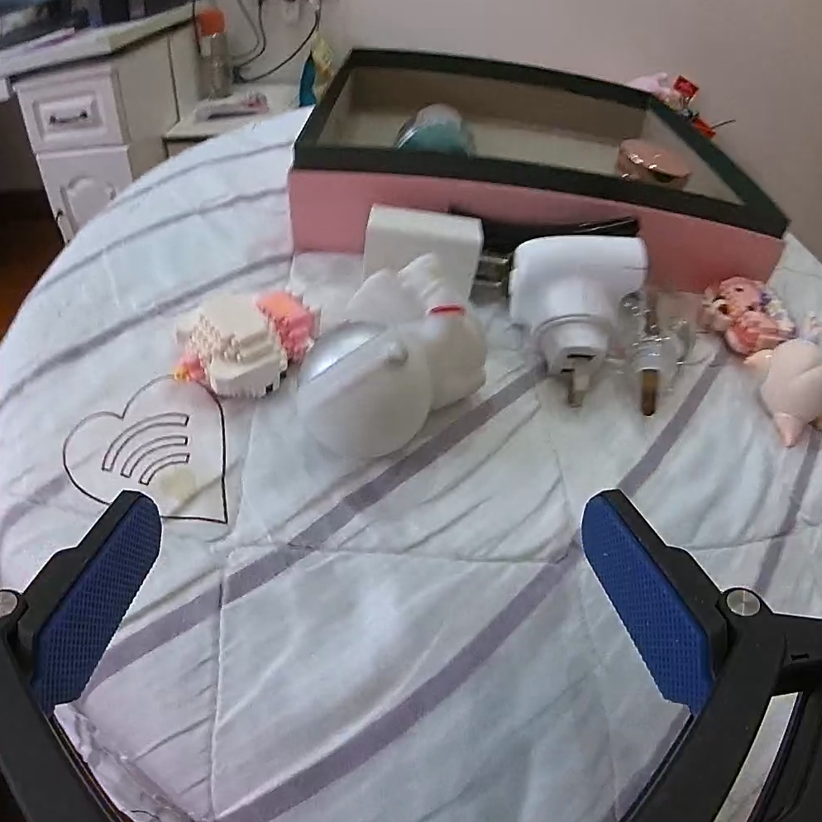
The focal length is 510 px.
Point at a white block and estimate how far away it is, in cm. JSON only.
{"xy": [399, 234], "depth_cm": 21.1}
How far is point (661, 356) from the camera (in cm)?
18.6
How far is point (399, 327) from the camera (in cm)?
15.8
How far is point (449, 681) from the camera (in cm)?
11.5
